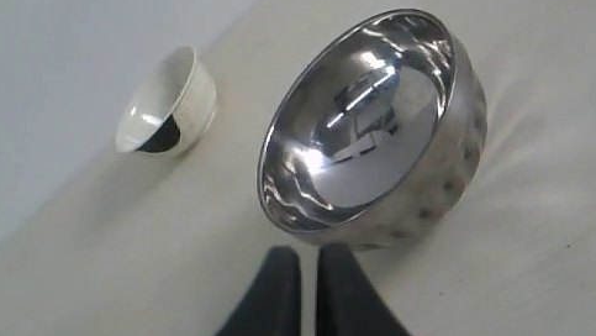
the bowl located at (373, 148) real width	4.9 inches
